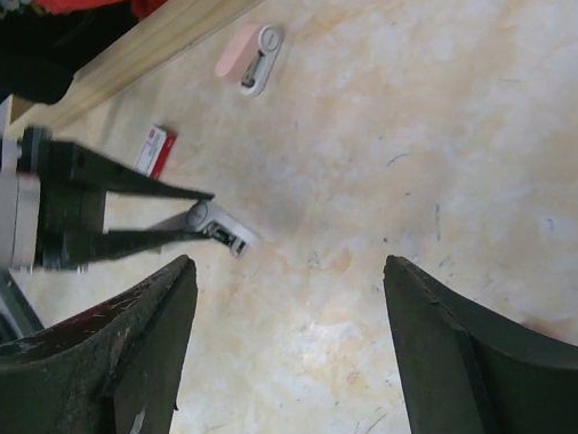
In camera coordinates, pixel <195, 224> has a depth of 0.328 meters.
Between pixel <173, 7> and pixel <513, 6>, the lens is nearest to pixel <513, 6>.
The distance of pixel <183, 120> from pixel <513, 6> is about 0.334 meters.
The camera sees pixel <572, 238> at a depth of 0.238 meters.
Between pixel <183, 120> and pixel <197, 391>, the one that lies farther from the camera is pixel <183, 120>.
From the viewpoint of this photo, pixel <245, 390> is 0.368 meters away.
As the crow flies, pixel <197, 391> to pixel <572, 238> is 0.322 meters.
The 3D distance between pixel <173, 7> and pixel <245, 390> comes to 0.366 meters.
